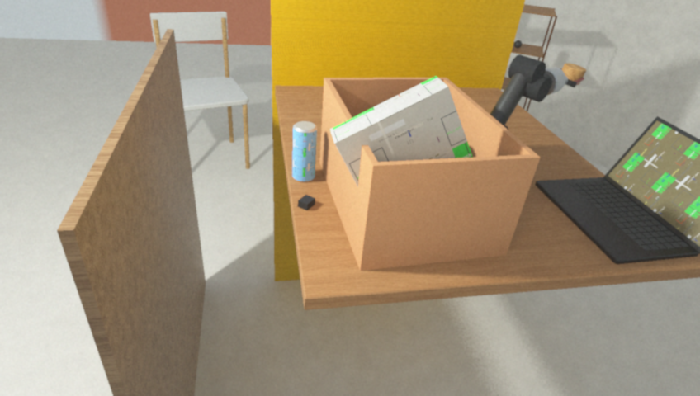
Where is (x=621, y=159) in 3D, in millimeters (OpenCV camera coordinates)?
(687, -97, 1165)

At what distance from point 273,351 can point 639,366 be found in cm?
146.4

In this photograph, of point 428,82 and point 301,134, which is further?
point 301,134

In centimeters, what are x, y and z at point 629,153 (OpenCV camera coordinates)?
(69.9, -11.2, 115.2)

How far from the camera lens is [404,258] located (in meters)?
0.85

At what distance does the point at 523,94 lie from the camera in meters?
1.16

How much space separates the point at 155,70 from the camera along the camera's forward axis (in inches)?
45.43

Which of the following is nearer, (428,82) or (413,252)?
(428,82)

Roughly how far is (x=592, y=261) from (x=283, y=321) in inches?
51.18

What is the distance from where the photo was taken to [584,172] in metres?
1.23

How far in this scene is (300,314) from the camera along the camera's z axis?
193.9cm

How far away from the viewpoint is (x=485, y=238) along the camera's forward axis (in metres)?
0.87

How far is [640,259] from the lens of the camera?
3.018ft

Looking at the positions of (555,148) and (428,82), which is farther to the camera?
(555,148)

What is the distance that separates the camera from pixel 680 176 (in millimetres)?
1029

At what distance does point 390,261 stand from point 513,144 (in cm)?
31.1

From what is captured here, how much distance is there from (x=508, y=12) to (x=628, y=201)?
2.704 ft
